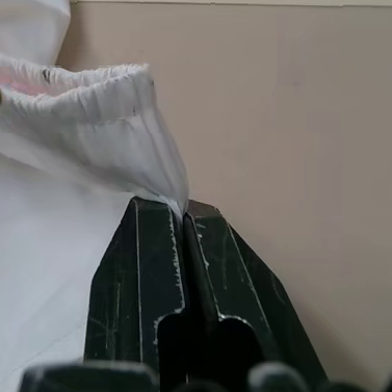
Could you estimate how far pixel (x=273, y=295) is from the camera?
2.5 inches.
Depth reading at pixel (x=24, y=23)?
9.1 inches.
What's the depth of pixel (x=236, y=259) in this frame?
2.7 inches.
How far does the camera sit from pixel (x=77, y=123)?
3.1 inches.
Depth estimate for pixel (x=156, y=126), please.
3.1 inches.
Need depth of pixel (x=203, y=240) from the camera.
2.8 inches.
